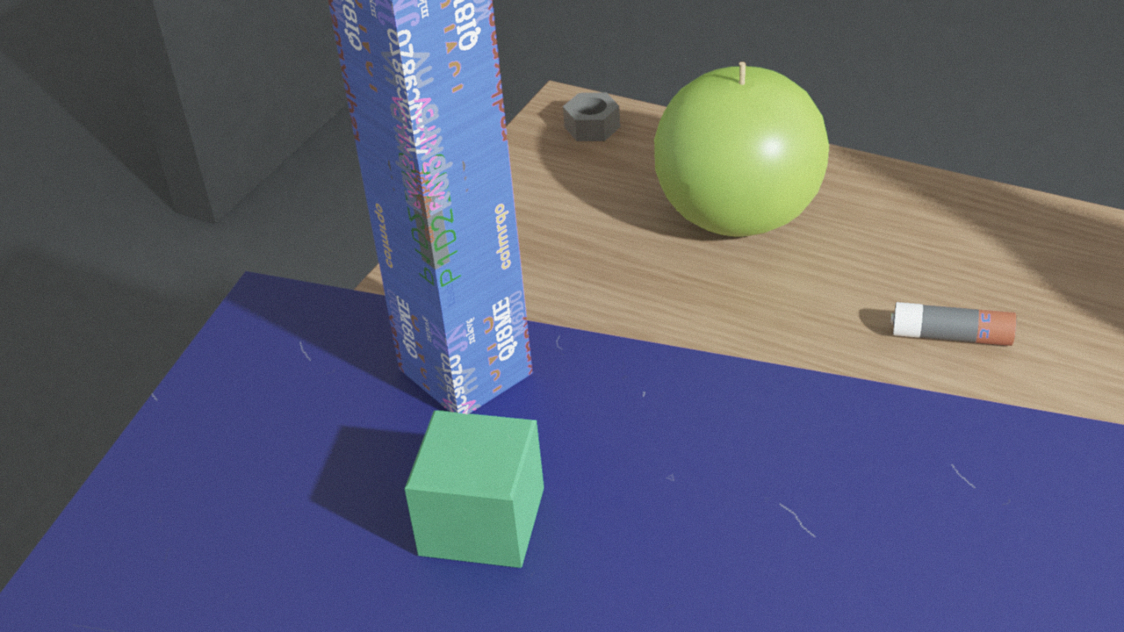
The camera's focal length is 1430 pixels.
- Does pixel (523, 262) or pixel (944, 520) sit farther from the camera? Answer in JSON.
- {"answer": "pixel (523, 262)"}
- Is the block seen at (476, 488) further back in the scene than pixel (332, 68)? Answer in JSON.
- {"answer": false}
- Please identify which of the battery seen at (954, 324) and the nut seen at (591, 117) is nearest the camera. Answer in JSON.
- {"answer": "battery"}
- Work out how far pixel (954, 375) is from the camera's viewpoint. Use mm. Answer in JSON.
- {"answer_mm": 601}
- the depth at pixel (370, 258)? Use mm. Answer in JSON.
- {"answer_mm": 1813}
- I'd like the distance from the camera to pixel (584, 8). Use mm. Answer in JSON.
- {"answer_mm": 2254}
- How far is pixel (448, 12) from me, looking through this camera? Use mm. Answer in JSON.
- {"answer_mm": 487}
